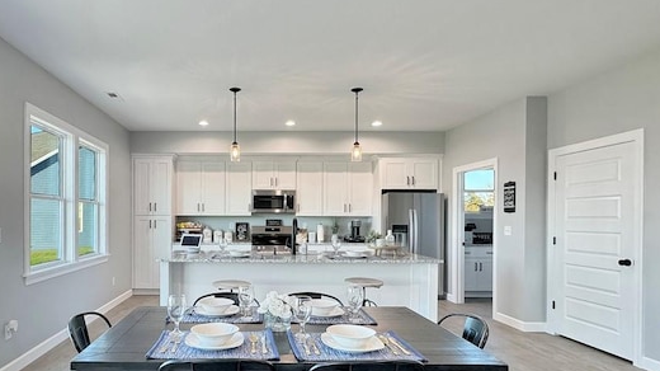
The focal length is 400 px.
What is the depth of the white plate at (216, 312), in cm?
220.3
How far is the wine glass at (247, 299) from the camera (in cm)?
220.9
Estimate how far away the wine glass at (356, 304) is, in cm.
213.9
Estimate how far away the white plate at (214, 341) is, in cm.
167.6
